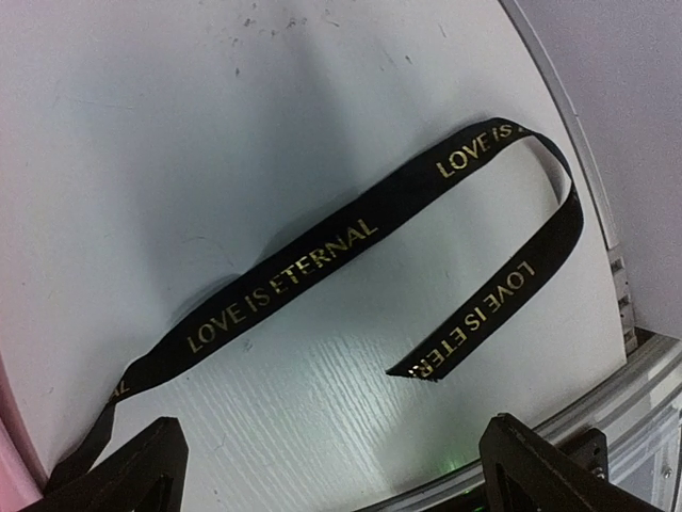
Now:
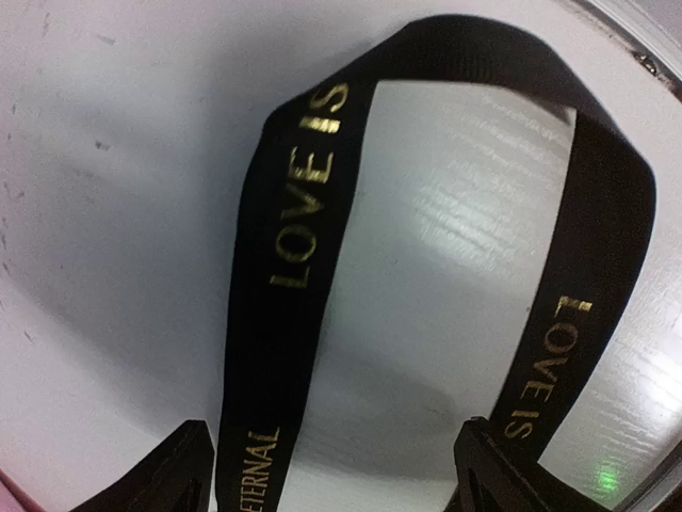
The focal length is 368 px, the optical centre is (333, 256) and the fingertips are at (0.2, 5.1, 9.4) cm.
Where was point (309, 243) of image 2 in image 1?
[462, 164]
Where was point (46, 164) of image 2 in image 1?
[369, 32]
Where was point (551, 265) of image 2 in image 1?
[529, 243]
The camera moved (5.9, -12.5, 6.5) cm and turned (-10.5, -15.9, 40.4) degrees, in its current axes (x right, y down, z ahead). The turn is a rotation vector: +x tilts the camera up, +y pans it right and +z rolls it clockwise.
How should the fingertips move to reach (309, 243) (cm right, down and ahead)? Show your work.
Same point in image 1: (462, 164)
Lens distortion: too large to triangulate
Estimated depth ≈ 8.6 cm
Right of the camera = (x - centre x) * depth / focal length = (309 - 333) * 8.6 / 368 = -0.6 cm
Down from the camera = (y - centre y) * depth / focal length = (243 - 256) * 8.6 / 368 = -0.3 cm
From the fingertips = (right, down, depth) - fingertips = (-0.6, -0.3, 8.6) - (0.2, 5.1, 9.4) = (-0.8, -5.4, -0.8) cm
Between the fingers? no
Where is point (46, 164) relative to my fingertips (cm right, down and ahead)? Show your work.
Same point in image 1: (369, 32)
Lens distortion: too large to triangulate
Estimated depth ≈ 9.1 cm
Right of the camera ≈ -9.3 cm
Down from the camera ≈ -3.0 cm
From the fingertips = (right, down, depth) - fingertips = (-9.3, -3.0, 9.1) - (0.2, 5.1, 9.4) = (-9.5, -8.1, -0.3) cm
Between the fingers? no
